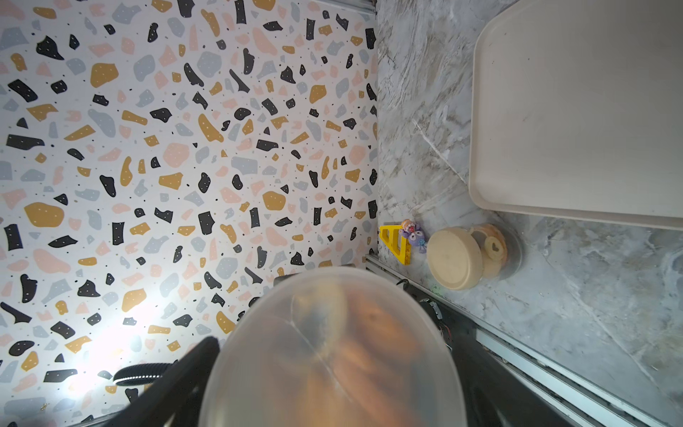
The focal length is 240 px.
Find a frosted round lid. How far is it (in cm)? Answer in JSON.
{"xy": [335, 353], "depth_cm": 8.3}
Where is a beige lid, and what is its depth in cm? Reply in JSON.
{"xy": [454, 254], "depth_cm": 32.8}
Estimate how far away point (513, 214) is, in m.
0.360
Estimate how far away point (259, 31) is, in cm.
63.1
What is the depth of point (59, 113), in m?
0.520
